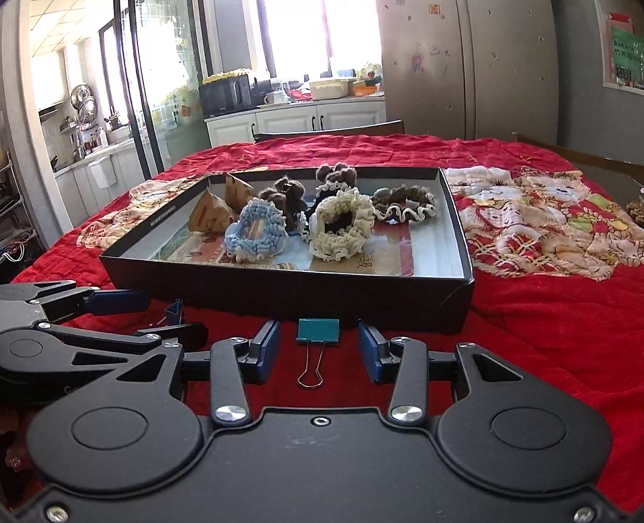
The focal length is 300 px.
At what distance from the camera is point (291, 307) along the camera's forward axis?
191mm

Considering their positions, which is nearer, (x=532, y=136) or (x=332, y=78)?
(x=532, y=136)

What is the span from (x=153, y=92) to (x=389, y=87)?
1.58 metres

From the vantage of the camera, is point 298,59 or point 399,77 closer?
point 399,77

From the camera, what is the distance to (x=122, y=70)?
1339 millimetres

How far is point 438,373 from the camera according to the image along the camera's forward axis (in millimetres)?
84

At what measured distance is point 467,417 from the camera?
0.165 feet

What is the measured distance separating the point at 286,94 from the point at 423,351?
85.07 inches

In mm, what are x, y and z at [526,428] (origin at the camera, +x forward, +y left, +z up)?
(42, -42, -36)

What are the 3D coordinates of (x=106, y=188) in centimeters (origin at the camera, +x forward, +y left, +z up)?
(251.4, 223.2, 67.1)

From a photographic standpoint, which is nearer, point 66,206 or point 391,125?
point 391,125

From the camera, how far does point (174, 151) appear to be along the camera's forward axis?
1940 mm

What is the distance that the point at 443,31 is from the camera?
101.4cm

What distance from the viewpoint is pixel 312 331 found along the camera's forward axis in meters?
0.18

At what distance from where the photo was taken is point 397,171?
33.7cm

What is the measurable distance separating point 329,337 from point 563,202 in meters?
0.36

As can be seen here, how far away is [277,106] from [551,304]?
198.6cm
